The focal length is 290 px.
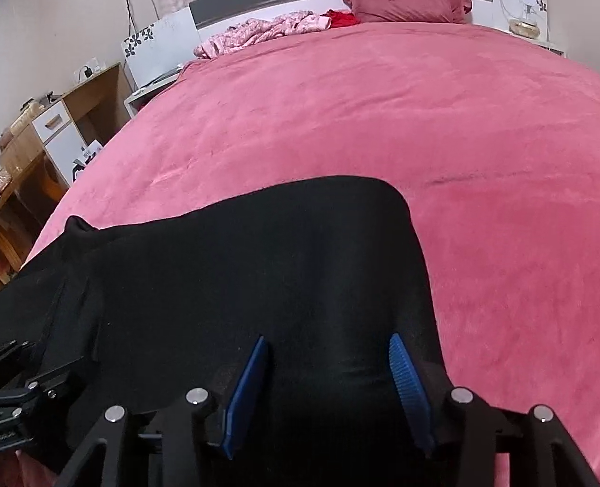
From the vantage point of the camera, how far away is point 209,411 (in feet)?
0.218

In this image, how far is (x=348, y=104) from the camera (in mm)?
308

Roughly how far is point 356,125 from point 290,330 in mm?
223

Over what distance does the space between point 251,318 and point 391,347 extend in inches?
2.39

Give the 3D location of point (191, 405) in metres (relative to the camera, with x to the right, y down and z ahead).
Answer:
(-0.031, 0.043, 0.066)

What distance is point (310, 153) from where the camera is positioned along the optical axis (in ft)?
0.800

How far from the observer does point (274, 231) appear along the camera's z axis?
143mm

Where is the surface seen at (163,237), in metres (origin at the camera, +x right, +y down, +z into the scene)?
(-0.083, -0.005, 0.162)

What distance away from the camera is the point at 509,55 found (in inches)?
18.96

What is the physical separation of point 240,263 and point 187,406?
80mm

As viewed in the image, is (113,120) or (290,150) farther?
(113,120)

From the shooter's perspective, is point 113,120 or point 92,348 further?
point 113,120

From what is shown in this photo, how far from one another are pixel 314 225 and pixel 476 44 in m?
0.876

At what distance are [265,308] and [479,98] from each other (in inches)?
14.04

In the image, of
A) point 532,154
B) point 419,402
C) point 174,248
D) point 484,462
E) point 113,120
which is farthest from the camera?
point 113,120

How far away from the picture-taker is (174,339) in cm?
12.8

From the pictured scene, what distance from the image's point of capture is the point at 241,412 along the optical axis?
2.86 inches

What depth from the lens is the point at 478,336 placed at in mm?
114

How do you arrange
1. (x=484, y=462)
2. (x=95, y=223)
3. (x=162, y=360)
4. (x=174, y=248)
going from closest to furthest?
(x=484, y=462), (x=162, y=360), (x=174, y=248), (x=95, y=223)

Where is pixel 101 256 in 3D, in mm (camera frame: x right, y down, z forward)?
(-139, 6, 169)

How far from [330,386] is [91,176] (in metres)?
0.543

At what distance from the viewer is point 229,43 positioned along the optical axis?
1108 mm

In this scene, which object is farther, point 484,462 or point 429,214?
point 429,214
